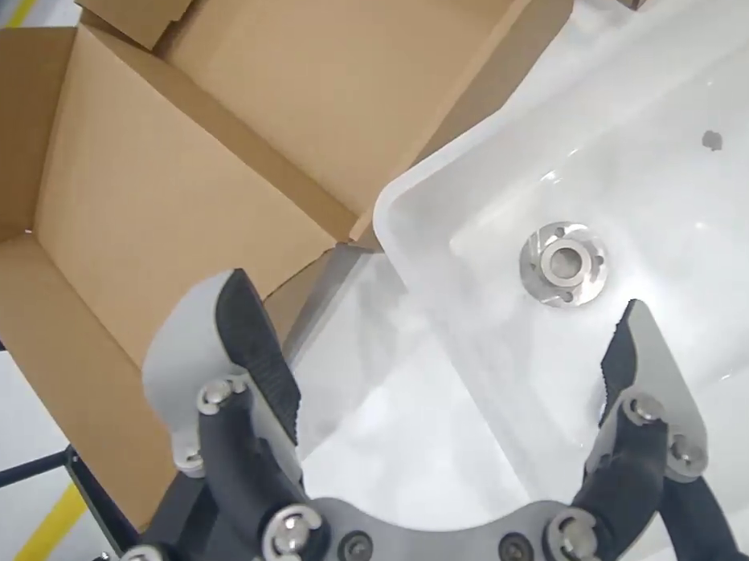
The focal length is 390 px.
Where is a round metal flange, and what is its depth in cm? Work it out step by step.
Location: (564, 256)
Endpoints: (519, 264), (606, 264)
Span in pixels = 606 - 519 = 87 px
Real span ≈ 5.3 cm
Depth = focal length * real span / span in pixels = 390 * 5.3 / 87 = 23.8 cm
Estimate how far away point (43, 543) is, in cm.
106.6
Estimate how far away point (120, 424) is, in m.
0.276
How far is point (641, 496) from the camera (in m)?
0.069
